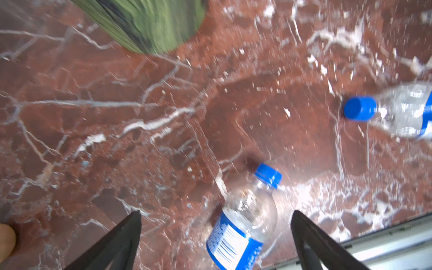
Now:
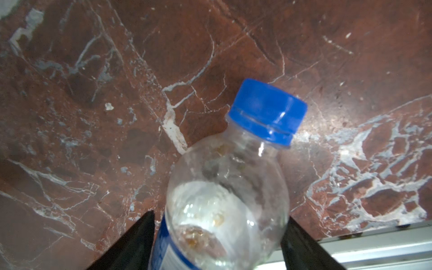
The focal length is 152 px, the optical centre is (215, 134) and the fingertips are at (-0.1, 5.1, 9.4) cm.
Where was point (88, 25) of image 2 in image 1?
[190, 135]
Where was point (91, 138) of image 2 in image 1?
[174, 185]
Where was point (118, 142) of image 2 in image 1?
[189, 188]
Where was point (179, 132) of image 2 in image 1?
[223, 183]
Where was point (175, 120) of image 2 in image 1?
[222, 177]
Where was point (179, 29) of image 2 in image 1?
[228, 140]
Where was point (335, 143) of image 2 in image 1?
[297, 191]
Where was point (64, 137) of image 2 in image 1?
[158, 184]
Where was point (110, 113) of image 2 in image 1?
[189, 172]
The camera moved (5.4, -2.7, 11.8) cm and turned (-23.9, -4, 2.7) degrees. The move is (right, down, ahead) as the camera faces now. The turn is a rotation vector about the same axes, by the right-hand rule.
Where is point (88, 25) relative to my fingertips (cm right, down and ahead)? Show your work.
Match in image 1: (190, 135)
Lens distortion: small
Without the rotation = (190, 135) rotated by (23.9, 4, -2.7) degrees = (198, 69)
Disparity in x = 198 − 88 = 110 px
Pixels from centre = 198 − 215 = -17 px
Depth = (focal length × move right − pixels from centre × move ahead) / disparity = (152 × 5.4 − (-17) × 11.8) / 110 = (820.8 − (-200.6)) / 110 = 1021.4 / 110 = 9.3 cm
Right of the camera ≈ -7.8 cm
Down from the camera ≈ -6.3 cm
From the fingertips = (right, down, depth) − fingertips = (-7.8, -6.3, 9.3) − (-0.1, 5.1, 9.4) = (-7.7, -11.4, -0.1) cm
Between the fingers? no
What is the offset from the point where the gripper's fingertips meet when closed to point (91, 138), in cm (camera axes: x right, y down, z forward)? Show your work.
Match in image 1: (174, 185)
Lens distortion: small
Without the rotation = (174, 185) rotated by (23.9, 4, -2.7) degrees = (188, 121)
Disparity in x = 188 − 91 = 97 px
Pixels from centre = 188 − 215 = -27 px
Depth = (focal length × move right − pixels from centre × move ahead) / disparity = (152 × 5.4 − (-27) × 11.8) / 97 = (820.8 − (-318.6)) / 97 = 1139.4 / 97 = 11.7 cm
Right of the camera = (x − centre x) × depth / focal length = (91 − 215) × 11.7 / 152 = -9.5 cm
Down from the camera = (y − centre y) × depth / focal length = (138 − 134) × 11.7 / 152 = 0.3 cm
From the fingertips = (right, down, depth) − fingertips = (-9.5, 0.3, 11.7) − (-0.1, 5.1, 9.4) = (-9.4, -4.8, 2.3) cm
Between the fingers? no
